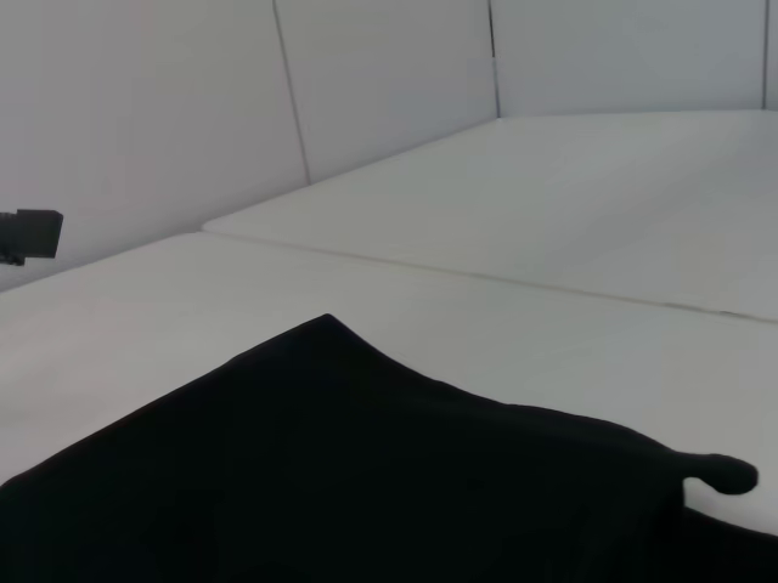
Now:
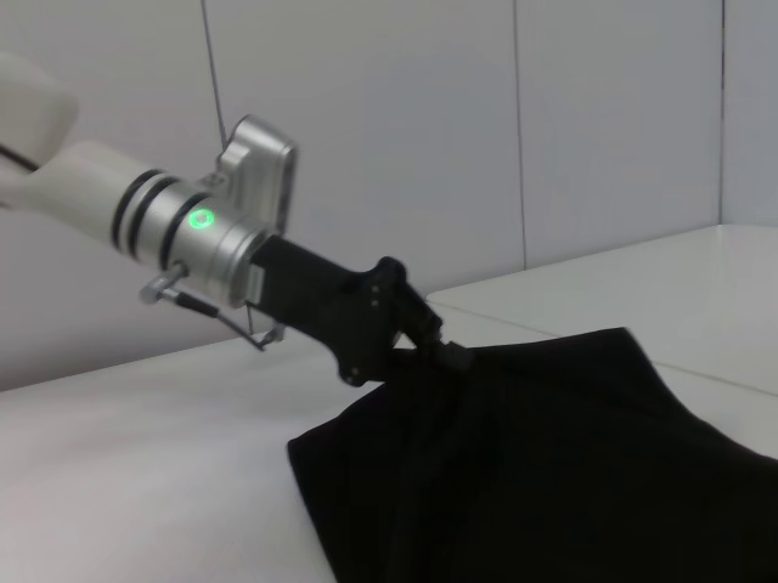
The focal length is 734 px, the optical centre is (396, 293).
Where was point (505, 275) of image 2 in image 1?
[287, 193]
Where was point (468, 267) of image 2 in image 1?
[246, 190]
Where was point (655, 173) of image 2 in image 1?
[429, 71]
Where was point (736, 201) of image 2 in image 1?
[509, 94]
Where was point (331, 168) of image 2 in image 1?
[58, 90]
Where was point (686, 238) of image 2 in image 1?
[466, 136]
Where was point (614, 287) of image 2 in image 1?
[395, 194]
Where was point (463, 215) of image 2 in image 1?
[231, 133]
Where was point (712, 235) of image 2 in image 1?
[491, 130]
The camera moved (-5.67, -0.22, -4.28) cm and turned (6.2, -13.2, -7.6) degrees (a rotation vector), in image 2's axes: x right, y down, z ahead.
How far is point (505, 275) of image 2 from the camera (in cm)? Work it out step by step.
In image 1: (287, 193)
Lens distortion: small
Without the rotation = (287, 193) rotated by (-6.2, 13.2, 7.6) degrees = (466, 271)
Disparity in x = 466 - 505 = -39 px
Pixels from centre = 466 - 396 = 70 px
Depth = (focal length * move right - pixels from centre * move ahead) / disparity = (734 * (-5.67) - 70 * (-4.28)) / (-39) = (-4161.78 - (-299.6)) / (-39) = -3862.18 / (-39) = 99.0 cm
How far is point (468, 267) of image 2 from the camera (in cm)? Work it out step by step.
In image 1: (246, 190)
Lens distortion: small
Without the rotation = (246, 190) rotated by (-6.2, 13.2, 7.6) degrees = (427, 264)
Disparity in x = 427 - 468 = -41 px
Pixels from centre = 427 - 396 = 31 px
Depth = (focal length * move right - pixels from centre * move ahead) / disparity = (734 * (-5.67) - 31 * (-4.28)) / (-41) = (-4161.78 - (-132.68)) / (-41) = -4029.1 / (-41) = 98.3 cm
